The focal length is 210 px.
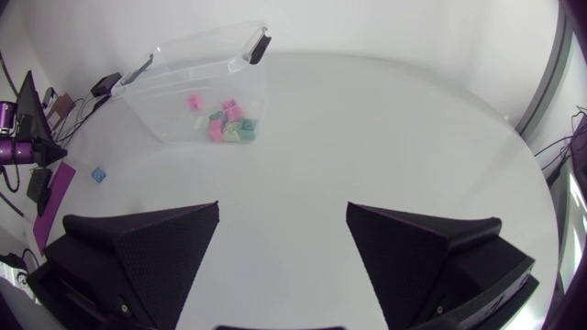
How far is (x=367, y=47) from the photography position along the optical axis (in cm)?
52.8

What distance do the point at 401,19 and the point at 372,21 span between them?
85 mm

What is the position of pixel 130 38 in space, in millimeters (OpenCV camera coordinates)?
(-706, -529, 646)

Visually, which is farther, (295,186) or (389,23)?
(389,23)

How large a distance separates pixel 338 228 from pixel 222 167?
0.22 meters

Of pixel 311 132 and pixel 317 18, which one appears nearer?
pixel 311 132

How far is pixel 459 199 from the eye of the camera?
0.822 ft

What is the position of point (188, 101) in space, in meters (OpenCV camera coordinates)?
(-0.149, -0.082, 0.290)

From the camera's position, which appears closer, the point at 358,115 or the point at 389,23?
the point at 358,115

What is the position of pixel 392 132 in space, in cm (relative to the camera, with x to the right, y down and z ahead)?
(20.2, -4.2, 35.7)

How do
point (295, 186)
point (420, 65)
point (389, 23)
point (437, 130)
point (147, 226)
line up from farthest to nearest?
point (420, 65) > point (389, 23) > point (437, 130) > point (295, 186) > point (147, 226)

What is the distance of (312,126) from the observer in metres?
0.39

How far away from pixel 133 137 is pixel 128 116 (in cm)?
14.5

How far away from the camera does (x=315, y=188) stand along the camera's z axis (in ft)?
1.01

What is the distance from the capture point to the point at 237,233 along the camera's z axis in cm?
27.9

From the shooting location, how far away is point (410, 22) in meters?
0.42

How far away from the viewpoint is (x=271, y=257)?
25.3 cm

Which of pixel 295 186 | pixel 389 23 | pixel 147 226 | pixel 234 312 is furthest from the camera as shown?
pixel 389 23

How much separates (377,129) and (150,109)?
0.42 metres

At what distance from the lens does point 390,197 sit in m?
0.28

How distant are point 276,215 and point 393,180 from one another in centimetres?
19.0

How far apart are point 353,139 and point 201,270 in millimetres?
327

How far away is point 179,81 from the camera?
9.48 inches
